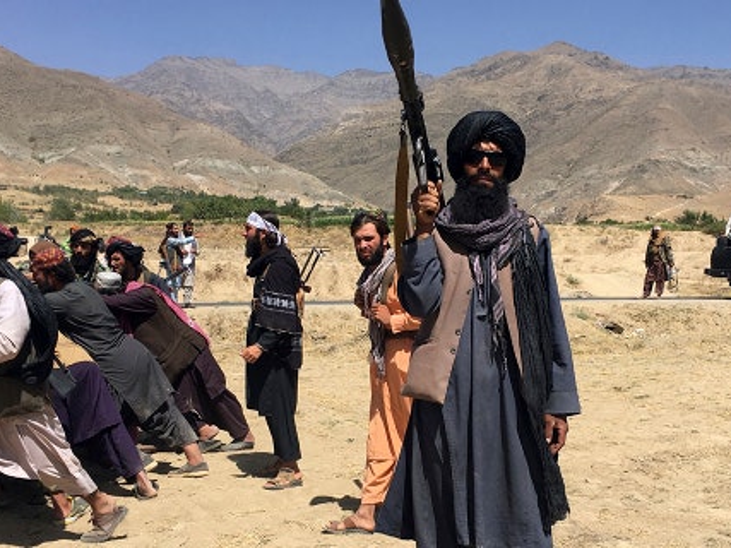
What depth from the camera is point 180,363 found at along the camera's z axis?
21.1ft

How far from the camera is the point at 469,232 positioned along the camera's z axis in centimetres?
296

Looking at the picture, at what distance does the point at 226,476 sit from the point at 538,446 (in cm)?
374

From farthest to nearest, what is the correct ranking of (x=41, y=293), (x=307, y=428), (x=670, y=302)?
(x=670, y=302) → (x=307, y=428) → (x=41, y=293)

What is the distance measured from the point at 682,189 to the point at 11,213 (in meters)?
57.0

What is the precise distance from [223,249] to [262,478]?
2199cm

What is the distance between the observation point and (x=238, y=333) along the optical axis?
14291 millimetres

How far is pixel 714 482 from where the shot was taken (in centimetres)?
644

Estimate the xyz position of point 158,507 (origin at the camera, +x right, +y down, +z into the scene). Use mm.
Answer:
(-1235, 1395, 5474)

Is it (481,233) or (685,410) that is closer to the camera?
(481,233)

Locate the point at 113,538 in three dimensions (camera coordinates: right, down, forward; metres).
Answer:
(-1.35, 1.42, 4.94)

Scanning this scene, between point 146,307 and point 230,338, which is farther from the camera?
point 230,338

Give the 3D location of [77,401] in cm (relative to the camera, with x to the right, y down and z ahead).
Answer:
(-165, 73, 529)

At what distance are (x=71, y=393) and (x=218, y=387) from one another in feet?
5.17

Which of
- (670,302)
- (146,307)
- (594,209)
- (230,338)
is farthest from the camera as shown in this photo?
(594,209)

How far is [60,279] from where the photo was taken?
510 cm

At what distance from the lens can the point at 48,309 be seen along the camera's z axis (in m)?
4.42

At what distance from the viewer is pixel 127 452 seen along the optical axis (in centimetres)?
540

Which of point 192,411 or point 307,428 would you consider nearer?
point 192,411

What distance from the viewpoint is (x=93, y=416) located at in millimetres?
5291

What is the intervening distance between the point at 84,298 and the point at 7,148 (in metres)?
82.3

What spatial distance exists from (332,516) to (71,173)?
232 ft

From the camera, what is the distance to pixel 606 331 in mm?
14872
